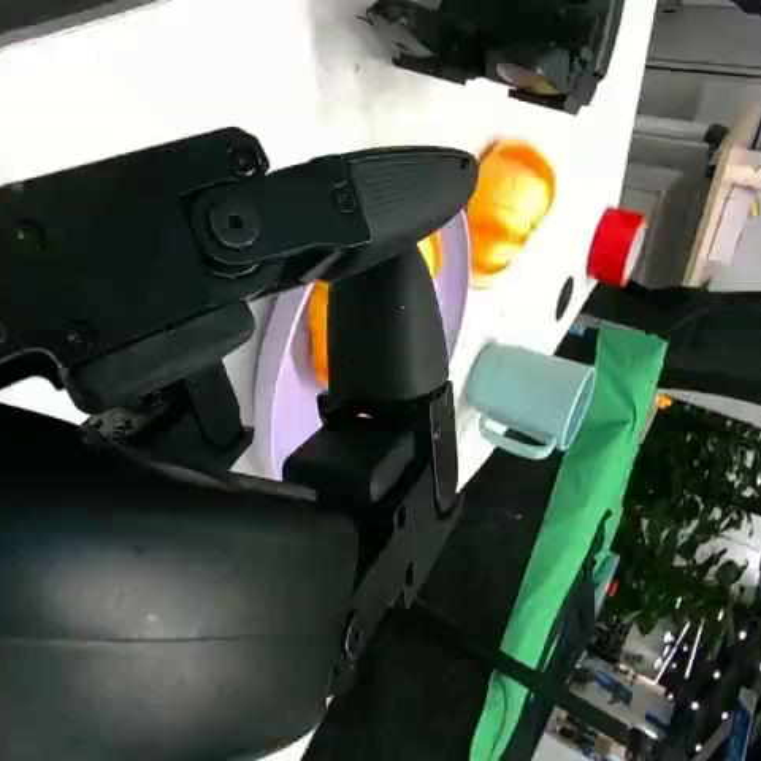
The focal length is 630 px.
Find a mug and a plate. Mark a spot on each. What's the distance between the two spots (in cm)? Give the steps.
Mug: at (528, 397), depth ~ 53.7 cm
Plate: at (273, 397), depth ~ 26.8 cm
Gap in the image plane ~ 18.0 cm
Depth gap = 53.7 - 26.8 = 26.9 cm
Straight-line distance = sqrt(gap in the image plane**2 + depth gap**2) = sqrt(18.0**2 + 26.9**2) = 32.4 cm
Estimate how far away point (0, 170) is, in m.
0.164
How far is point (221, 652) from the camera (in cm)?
6.4
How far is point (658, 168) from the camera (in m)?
1.951
